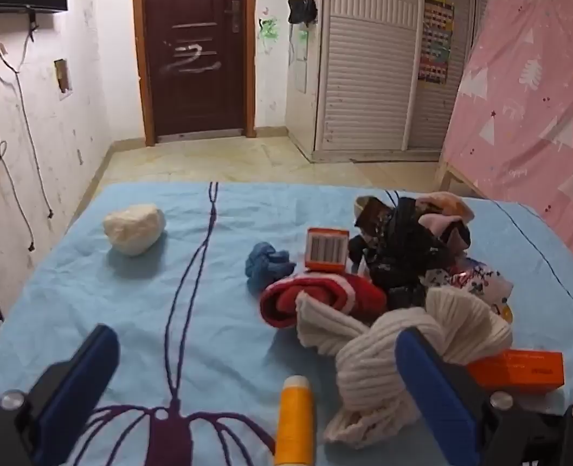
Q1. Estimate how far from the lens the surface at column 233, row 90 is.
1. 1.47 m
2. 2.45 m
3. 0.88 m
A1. 2. 2.45 m

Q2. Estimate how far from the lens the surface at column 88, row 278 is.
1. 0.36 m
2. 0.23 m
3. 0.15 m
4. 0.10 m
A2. 2. 0.23 m

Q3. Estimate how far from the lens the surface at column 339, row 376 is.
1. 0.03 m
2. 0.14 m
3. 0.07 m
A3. 2. 0.14 m

